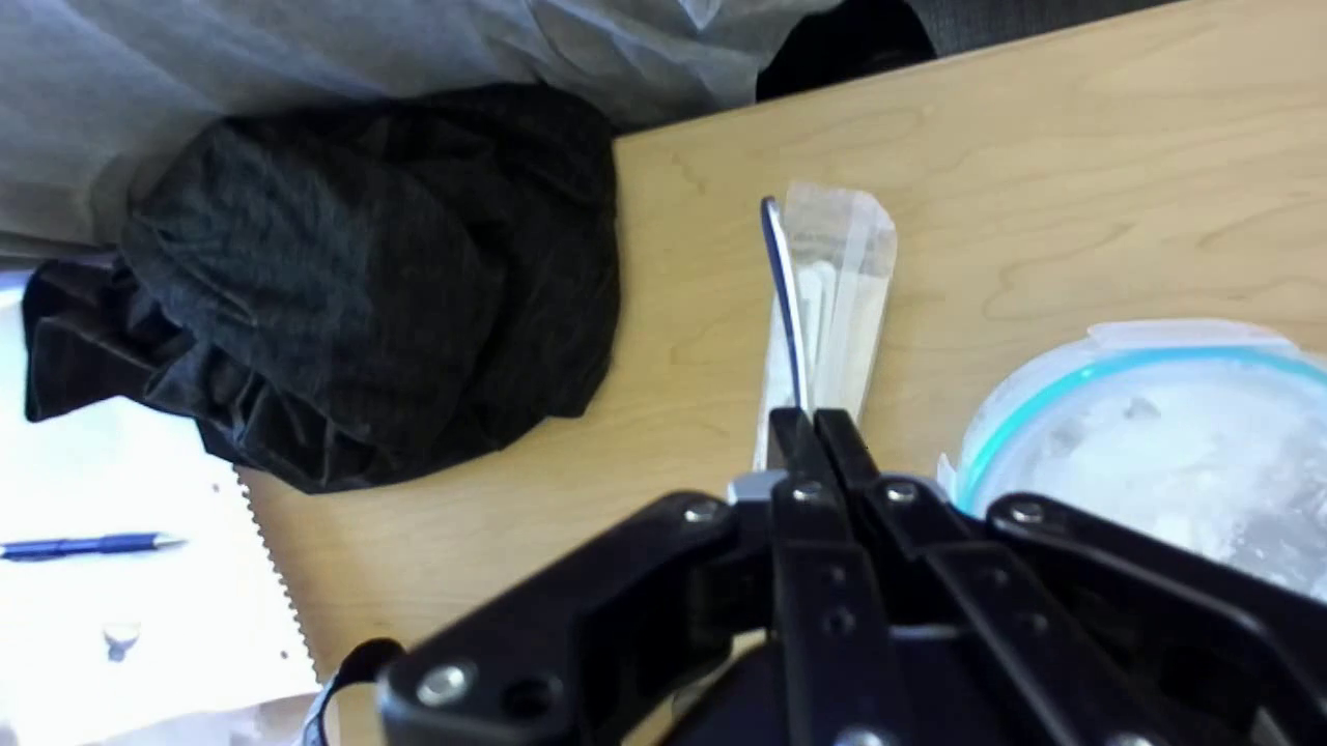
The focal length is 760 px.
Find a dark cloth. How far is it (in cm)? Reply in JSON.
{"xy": [353, 307], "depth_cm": 32.2}
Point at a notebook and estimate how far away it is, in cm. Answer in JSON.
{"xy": [108, 469], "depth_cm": 47.7}
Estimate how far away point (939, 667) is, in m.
0.090
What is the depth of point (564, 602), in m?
0.098
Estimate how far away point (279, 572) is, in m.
0.484
